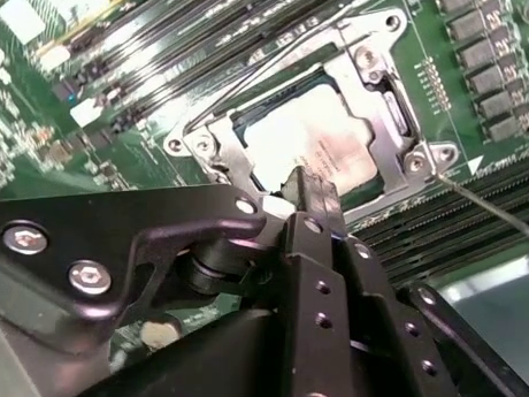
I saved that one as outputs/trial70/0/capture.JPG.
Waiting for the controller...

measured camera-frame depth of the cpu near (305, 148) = 177 mm
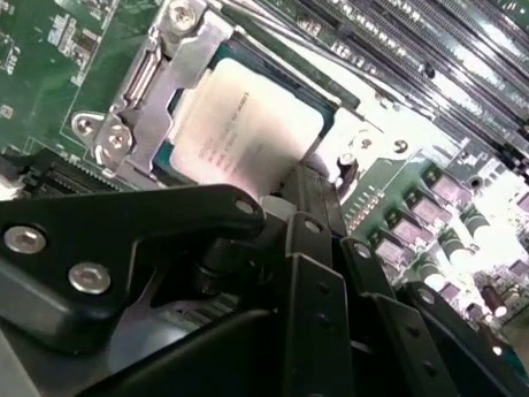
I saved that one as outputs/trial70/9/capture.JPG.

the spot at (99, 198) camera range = 90 mm
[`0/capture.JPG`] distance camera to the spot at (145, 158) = 192 mm
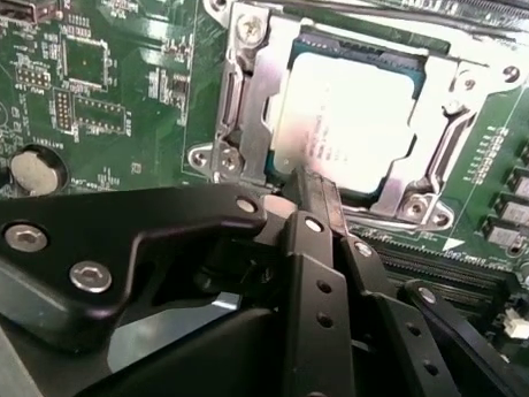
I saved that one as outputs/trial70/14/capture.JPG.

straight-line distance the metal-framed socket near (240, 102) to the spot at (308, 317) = 95 mm
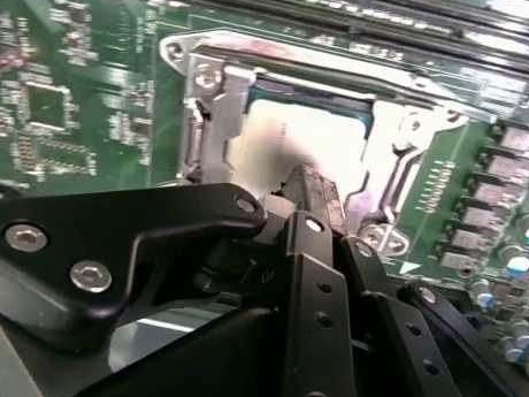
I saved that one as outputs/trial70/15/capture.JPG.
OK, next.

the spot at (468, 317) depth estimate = 177 mm
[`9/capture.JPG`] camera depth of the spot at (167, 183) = 166 mm
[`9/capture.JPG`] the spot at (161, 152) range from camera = 157 mm
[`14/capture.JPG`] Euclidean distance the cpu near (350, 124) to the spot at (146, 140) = 77 mm
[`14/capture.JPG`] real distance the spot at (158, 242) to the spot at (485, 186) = 124 mm
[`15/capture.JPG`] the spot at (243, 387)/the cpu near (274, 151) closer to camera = The spot at (243, 387)
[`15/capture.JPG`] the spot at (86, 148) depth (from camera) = 174 mm
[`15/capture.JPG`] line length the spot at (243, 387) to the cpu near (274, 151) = 100 mm
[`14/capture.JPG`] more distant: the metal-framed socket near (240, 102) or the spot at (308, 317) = The metal-framed socket near (240, 102)
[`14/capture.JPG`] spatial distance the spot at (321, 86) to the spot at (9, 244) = 105 mm
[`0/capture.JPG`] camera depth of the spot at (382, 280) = 112 mm
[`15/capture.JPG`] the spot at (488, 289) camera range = 180 mm
